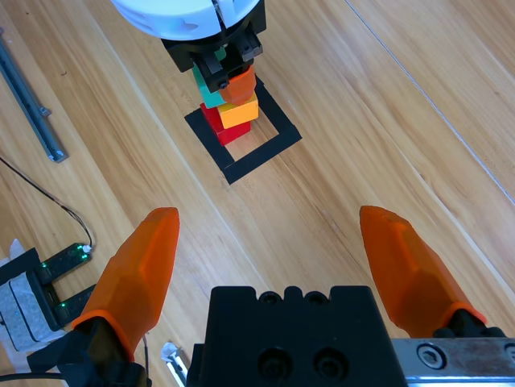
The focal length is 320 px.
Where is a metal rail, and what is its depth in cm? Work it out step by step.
Position in the image: (31, 101)
Endpoints: (18, 102), (35, 93)
Span in pixels = √((35 − 18)² + (102 − 93)²) = 19 px
True span ≈ 2.4 cm
Distance = focal length × true span / span in pixels = 320 × 2.4 / 19 = 40.4 cm
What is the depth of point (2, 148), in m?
0.381
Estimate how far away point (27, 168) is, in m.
0.376
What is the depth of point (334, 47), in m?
0.393
